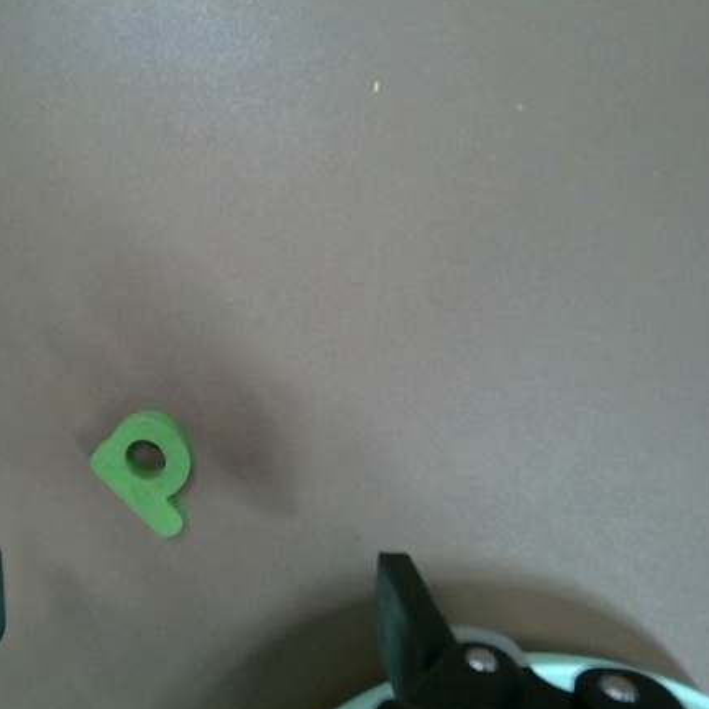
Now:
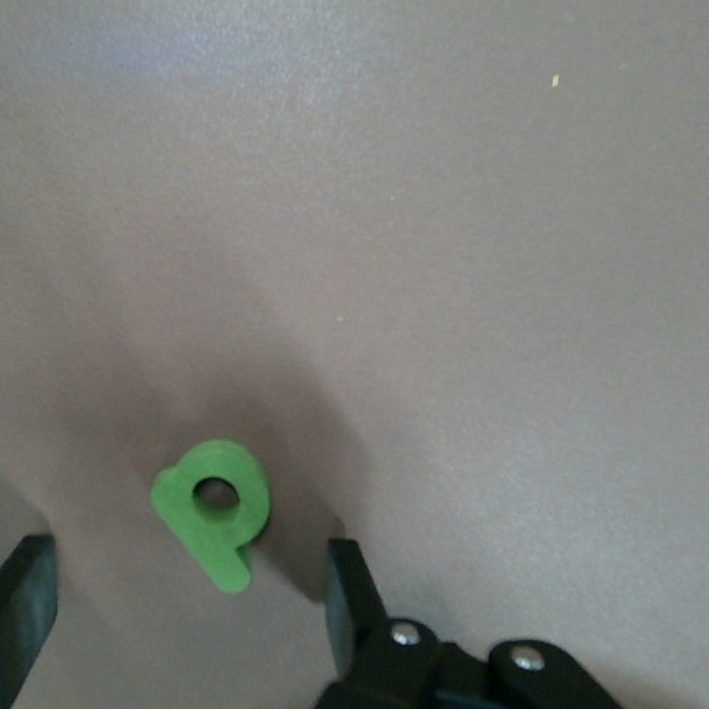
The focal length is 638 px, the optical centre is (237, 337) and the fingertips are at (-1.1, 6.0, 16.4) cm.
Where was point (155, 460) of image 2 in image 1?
[92, 433]
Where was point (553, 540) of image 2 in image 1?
[439, 469]
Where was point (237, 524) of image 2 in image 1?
[165, 477]
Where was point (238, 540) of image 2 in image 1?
[168, 491]
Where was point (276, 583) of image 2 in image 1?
[206, 524]
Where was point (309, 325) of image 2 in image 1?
[206, 307]
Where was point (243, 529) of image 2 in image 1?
[171, 481]
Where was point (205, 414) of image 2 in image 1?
[131, 389]
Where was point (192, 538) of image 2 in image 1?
[129, 494]
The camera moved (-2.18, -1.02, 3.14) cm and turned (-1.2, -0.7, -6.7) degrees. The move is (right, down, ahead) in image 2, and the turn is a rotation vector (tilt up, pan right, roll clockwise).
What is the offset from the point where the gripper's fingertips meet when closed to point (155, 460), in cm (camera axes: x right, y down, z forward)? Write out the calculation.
In image 1: (92, 433)
Lens distortion: small
Without the rotation = (92, 433) rotated by (1.2, 0.7, 6.7) degrees = (91, 402)
Shift in x = 91 - 155 = -64 px
Pixels from centre = 91 - 237 = -146 px
Depth = (focal length * move right - pixels from centre * move ahead) / shift = (638 * (-2.18) - (-146) * 3.14) / (-64) = (-1390.84 - (-458.44)) / (-64) = -932.4 / (-64) = 14.6 cm
Right of the camera = (x - centre x) * depth / focal length = (155 - 237) * 14.6 / 638 = -1.9 cm
Down from the camera = (y - centre y) * depth / focal length = (460 - 337) * 14.6 / 638 = 2.8 cm
From the fingertips = (right, down, depth) - fingertips = (-1.9, 2.8, 14.6) - (-1.1, 6.0, 16.4) = (-0.8, -3.2, -1.8) cm
If I closed now, would that point be between the fingertips? no
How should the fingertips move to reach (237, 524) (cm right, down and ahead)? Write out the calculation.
In image 1: (165, 477)
Lens distortion: small
Without the rotation = (165, 477) rotated by (1.2, 0.7, 6.7) degrees = (158, 454)
Shift in x = 158 - 237 = -79 px
Pixels from centre = 158 - 237 = -79 px
Depth = (focal length * move right - pixels from centre * move ahead) / shift = (638 * (-2.18) - (-79) * 3.14) / (-79) = (-1390.84 - (-248.06)) / (-79) = -1142.78 / (-79) = 14.5 cm
Right of the camera = (x - centre x) * depth / focal length = (237 - 237) * 14.5 / 638 = 0.0 cm
Down from the camera = (y - centre y) * depth / focal length = (524 - 337) * 14.5 / 638 = 4.2 cm
From the fingertips = (right, down, depth) - fingertips = (0.0, 4.2, 14.5) - (-1.1, 6.0, 16.4) = (1.1, -1.8, -1.9) cm
If I closed now, would that point be between the fingertips? no
